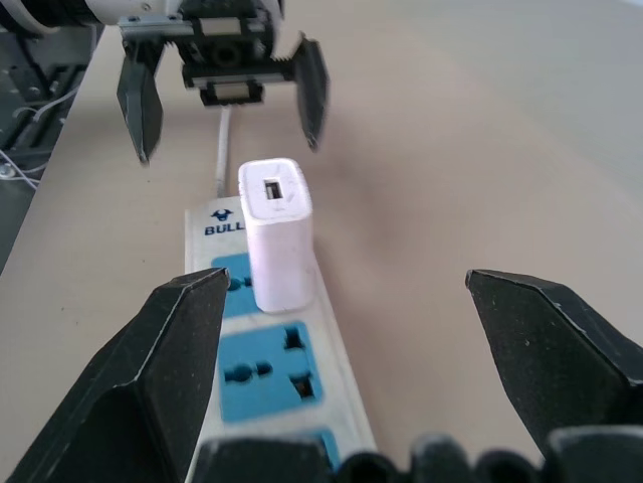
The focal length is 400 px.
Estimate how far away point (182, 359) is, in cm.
7.0
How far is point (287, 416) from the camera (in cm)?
14.0
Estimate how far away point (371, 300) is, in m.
0.187
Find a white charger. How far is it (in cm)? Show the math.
Position in the image: (273, 188)
Edges: (270, 159), (291, 309)
Apparent size = √((291 − 270)² + (309 − 159)²) = 151 px
Real size ≈ 6.6 cm
Depth = focal length × real size / apparent size = 400 × 6.6 / 151 = 17.5 cm
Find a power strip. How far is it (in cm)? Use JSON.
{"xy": [284, 379], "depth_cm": 14.9}
